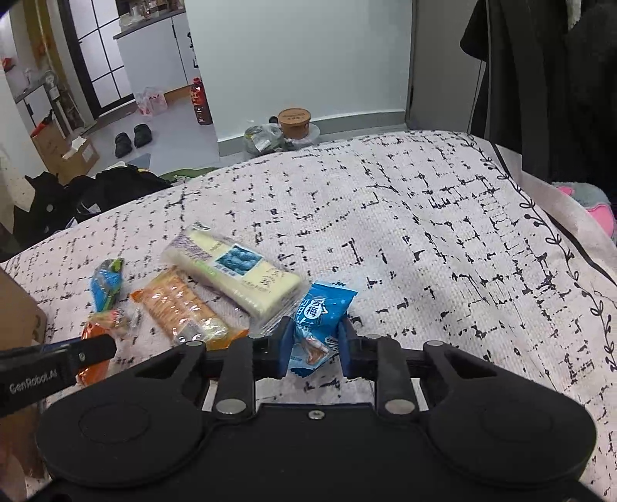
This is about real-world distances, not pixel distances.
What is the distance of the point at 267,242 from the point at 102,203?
0.861 meters

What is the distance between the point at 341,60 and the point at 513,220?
45.38 inches

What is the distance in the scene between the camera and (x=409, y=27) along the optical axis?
0.929 meters

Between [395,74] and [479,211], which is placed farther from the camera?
[395,74]

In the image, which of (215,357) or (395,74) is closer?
(215,357)

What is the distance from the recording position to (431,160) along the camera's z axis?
287 mm

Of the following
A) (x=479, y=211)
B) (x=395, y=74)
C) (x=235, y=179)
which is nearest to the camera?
(x=479, y=211)

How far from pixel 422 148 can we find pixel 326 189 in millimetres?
132

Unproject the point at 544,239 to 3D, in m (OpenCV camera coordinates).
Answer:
(0.199, -0.013, 0.193)

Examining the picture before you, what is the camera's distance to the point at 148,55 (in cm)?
155.6

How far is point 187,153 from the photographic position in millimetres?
1302

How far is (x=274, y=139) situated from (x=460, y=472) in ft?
3.864

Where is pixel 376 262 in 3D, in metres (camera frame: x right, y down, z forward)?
(0.046, 0.006, 0.216)

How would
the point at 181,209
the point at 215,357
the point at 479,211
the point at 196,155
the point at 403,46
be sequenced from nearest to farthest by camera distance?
the point at 215,357, the point at 479,211, the point at 181,209, the point at 403,46, the point at 196,155

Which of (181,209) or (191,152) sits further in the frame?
(191,152)

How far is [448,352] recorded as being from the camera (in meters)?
0.081

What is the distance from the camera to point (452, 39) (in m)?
0.754

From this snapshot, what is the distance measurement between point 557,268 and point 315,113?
1.259 m

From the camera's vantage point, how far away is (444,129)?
1.035 m

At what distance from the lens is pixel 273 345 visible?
9.8 centimetres

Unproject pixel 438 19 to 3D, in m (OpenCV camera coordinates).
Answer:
(0.476, -0.910, 0.765)

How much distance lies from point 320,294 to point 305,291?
5.7cm

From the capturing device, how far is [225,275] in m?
0.197
